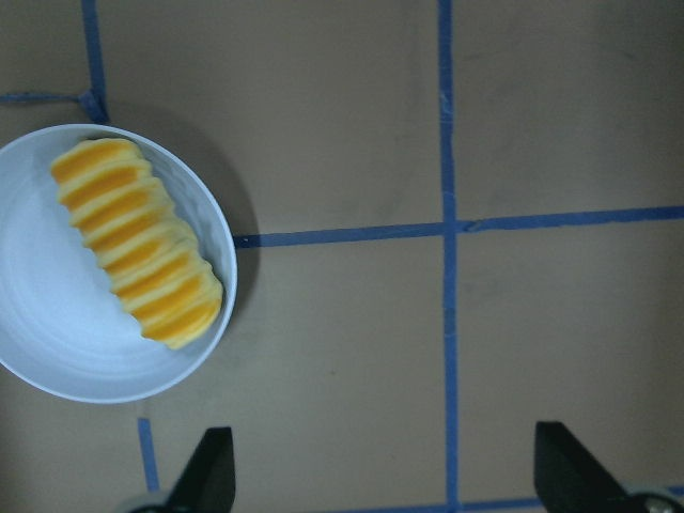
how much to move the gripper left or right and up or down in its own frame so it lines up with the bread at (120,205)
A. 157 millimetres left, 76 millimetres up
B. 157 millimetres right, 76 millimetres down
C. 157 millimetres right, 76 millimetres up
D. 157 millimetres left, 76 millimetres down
A
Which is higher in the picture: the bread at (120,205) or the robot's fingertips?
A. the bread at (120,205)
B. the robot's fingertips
A
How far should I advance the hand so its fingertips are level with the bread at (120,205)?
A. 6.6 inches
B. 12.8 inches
A
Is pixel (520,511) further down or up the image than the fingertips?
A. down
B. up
A
